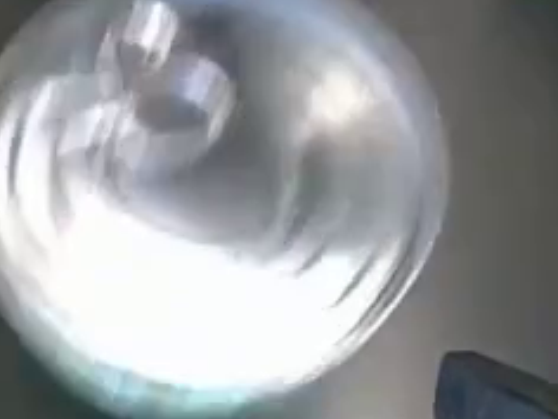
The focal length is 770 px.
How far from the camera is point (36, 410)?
14.6cm

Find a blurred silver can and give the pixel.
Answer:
(202, 183)

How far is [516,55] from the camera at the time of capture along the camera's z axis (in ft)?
0.66

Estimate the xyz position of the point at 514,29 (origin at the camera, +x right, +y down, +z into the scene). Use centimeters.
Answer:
(5.5, -4.3, 20.5)

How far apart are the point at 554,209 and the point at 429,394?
0.05 meters

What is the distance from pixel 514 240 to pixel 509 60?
47 millimetres

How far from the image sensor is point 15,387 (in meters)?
0.15

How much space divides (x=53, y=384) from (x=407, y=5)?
0.414 feet

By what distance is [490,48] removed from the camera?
201 mm

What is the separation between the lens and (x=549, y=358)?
0.554 ft

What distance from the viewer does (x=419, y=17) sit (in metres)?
0.20

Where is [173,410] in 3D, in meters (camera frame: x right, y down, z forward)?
(-0.021, 0.040, 0.150)

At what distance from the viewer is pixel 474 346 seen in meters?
0.17

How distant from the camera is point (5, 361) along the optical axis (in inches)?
5.87
